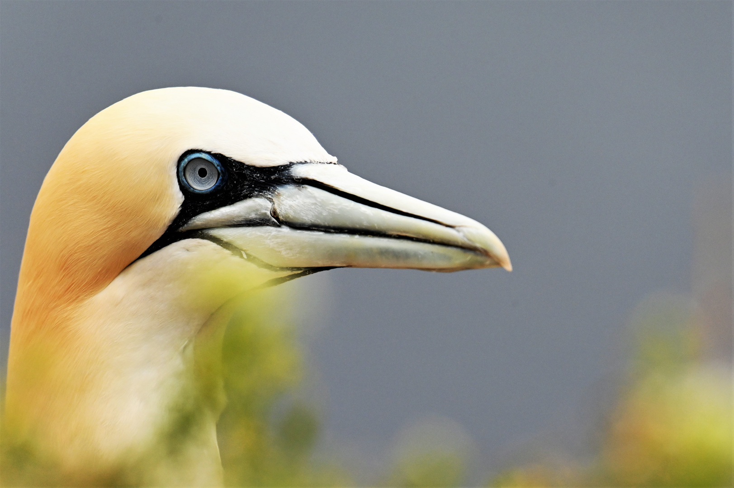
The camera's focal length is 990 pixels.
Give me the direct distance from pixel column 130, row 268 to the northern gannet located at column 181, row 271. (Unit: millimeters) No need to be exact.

23

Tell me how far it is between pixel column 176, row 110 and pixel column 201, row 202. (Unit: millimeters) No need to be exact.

42

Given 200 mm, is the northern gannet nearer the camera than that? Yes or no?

No

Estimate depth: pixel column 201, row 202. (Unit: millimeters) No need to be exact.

436

